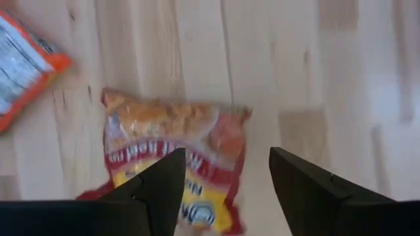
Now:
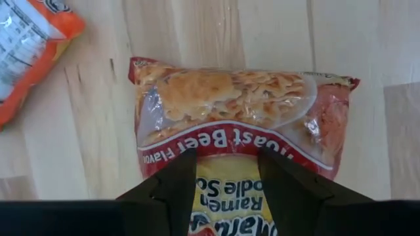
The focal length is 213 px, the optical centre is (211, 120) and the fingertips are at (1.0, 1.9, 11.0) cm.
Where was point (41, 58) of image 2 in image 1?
[36, 84]
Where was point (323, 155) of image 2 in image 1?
[219, 159]
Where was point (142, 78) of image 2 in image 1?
[109, 104]
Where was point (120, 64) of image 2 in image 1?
[95, 90]
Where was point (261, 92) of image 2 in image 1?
[183, 119]
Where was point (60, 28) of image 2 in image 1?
[52, 64]
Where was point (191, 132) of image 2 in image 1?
[135, 142]
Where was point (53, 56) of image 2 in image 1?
[45, 83]
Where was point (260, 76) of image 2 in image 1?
[185, 108]
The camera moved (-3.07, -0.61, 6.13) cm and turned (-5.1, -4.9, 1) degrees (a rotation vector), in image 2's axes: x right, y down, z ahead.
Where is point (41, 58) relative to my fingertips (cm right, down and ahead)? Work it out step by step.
Match in image 1: (36, 84)
Lens distortion: small, but there's too little parallax to triangulate reliably
Estimated depth: about 13.4 cm
Right of the camera = (x - centre x) * depth / focal length = (41 - 211) * 13.4 / 213 = -10.7 cm
Down from the camera = (y - centre y) * depth / focal length = (58 - 120) * 13.4 / 213 = -3.9 cm
Offset = (right, down, depth) - fingertips = (-10.7, -3.9, 13.4) - (1.0, 1.9, 11.0) = (-11.7, -5.8, 2.4) cm
Between the fingers? no
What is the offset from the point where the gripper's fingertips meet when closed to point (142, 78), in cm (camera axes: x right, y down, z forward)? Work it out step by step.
Match in image 1: (109, 104)
Lens distortion: small
Without the rotation = (109, 104) rotated by (5.1, 4.9, -1) degrees = (129, 87)
Disparity in x = 129 - 142 = -13 px
Pixels from centre = 129 - 211 = -82 px
Depth = (focal length * move right - pixels from centre * move ahead) / disparity = (213 * (-3.07) - (-82) * 6.13) / (-13) = (-653.91 - (-502.66)) / (-13) = -151.25 / (-13) = 11.6 cm
Right of the camera = (x - centre x) * depth / focal length = (142 - 211) * 11.6 / 213 = -3.8 cm
Down from the camera = (y - centre y) * depth / focal length = (78 - 120) * 11.6 / 213 = -2.3 cm
Offset = (right, down, depth) - fingertips = (-3.8, -2.3, 11.6) - (1.0, 1.9, 11.0) = (-4.8, -4.2, 0.6) cm
Between the fingers? no
